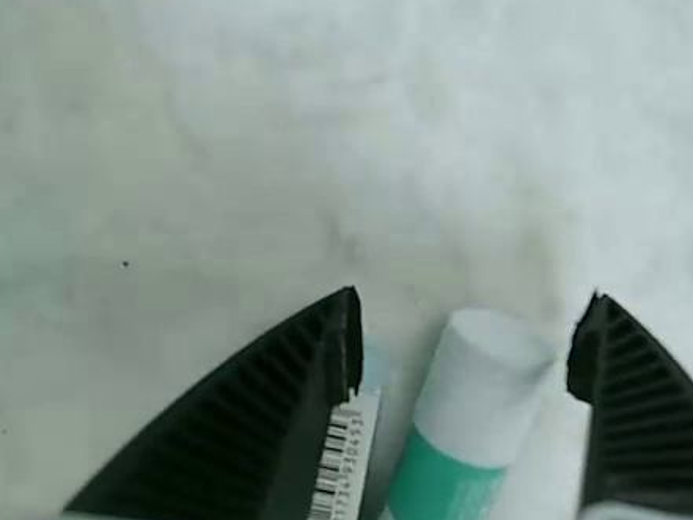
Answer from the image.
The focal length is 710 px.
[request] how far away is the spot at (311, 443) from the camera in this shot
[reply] Somewhere near 11.3 centimetres.
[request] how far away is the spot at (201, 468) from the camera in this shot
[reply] Somewhere near 9.5 centimetres.
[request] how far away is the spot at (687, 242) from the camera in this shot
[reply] Somewhere near 13.3 centimetres.
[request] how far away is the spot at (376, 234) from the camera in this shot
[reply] Somewhere near 14.5 centimetres.
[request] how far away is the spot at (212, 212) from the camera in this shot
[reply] Somewhere near 15.1 centimetres.
